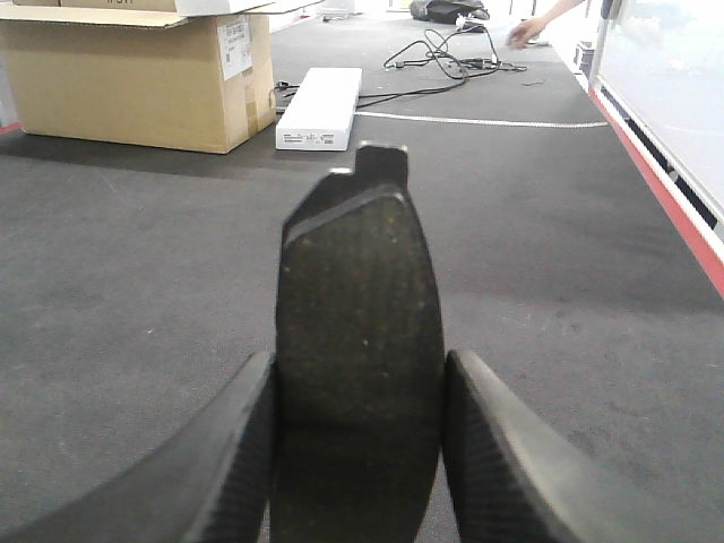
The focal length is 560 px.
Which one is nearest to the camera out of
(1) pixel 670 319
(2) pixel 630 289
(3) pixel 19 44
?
(1) pixel 670 319

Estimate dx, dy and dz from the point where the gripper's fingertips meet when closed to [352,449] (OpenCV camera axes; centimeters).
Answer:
(-0.2, 1.0, -0.6)

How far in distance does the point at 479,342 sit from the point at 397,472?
45.9 centimetres

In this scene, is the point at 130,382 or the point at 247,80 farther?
the point at 247,80

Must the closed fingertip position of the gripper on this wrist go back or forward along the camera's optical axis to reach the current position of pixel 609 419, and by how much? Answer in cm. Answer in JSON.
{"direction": "forward", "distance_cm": 35.2}

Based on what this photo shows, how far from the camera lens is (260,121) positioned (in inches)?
46.14

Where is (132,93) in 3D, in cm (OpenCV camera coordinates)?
(-41.5, -29.5, 103.0)

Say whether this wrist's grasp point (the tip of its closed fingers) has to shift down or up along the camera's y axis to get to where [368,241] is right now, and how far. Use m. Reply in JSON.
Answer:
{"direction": "up", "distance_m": 0.033}

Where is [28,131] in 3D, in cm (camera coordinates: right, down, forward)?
(-66.8, -24.9, 113.9)

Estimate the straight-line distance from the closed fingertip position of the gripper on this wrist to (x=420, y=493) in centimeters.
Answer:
2.6

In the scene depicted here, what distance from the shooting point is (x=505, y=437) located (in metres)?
0.087

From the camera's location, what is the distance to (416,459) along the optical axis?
0.119 m

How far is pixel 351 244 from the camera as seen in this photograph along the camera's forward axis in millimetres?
115

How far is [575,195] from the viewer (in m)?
0.897

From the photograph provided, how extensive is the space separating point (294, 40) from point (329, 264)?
2.417 metres

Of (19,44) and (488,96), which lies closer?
(19,44)

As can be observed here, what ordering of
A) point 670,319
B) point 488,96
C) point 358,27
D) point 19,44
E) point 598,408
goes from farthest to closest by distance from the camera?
point 358,27
point 488,96
point 19,44
point 670,319
point 598,408

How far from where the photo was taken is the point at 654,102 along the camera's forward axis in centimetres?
113.1

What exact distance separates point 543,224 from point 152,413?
57.5cm

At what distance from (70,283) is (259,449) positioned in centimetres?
63.9

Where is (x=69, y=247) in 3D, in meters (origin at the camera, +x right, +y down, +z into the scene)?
(-0.376, -0.010, 0.731)

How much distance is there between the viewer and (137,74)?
100.7 cm

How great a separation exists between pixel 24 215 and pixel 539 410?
745 millimetres

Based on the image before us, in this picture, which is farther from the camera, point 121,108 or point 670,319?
point 121,108

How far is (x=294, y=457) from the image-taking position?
119 millimetres

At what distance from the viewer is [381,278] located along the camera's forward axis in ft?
0.378

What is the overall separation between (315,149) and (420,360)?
3.253 ft
